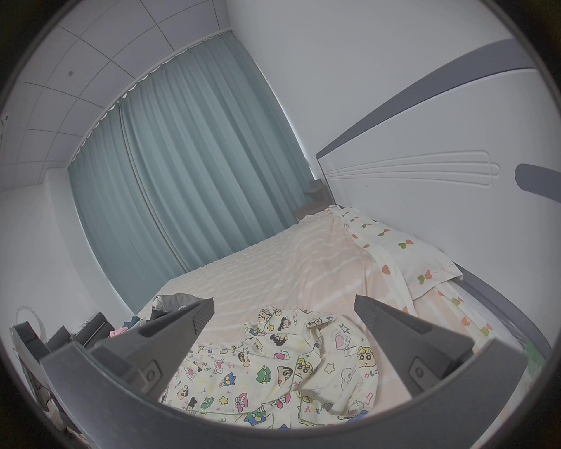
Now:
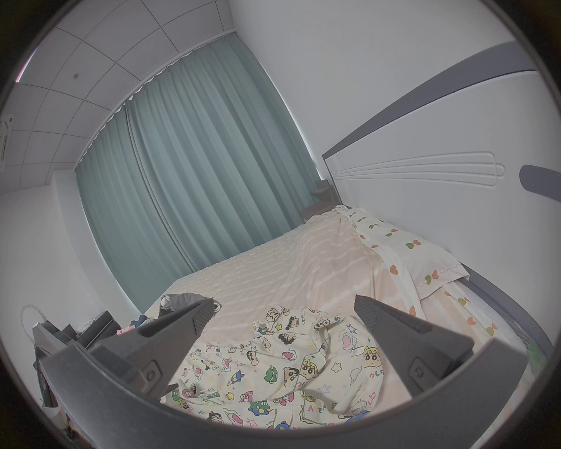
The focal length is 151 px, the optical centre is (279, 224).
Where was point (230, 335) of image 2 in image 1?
[222, 336]
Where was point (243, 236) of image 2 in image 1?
[236, 235]
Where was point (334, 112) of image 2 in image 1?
[328, 111]
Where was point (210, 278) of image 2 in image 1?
[203, 278]
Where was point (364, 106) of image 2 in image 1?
[357, 105]
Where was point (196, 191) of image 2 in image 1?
[188, 190]
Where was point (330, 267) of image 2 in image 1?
[322, 267]
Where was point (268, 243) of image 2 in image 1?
[261, 243]
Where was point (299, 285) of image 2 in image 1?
[292, 285]
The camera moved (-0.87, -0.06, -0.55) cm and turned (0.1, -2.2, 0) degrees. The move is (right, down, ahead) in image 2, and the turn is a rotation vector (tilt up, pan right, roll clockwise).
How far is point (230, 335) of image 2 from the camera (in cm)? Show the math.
In image 1: (222, 336)
Lens distortion: too large to triangulate
Depth by eye: about 46.0 cm
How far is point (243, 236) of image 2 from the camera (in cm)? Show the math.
In image 1: (236, 235)
Lens distortion: small
Corrected for the turn = (236, 235) rotated by (-0.1, 2.2, 0) degrees = (242, 235)
Parallax in x = 242 - 243 = -1 px, too small to triangulate
Depth by eye: about 156.5 cm
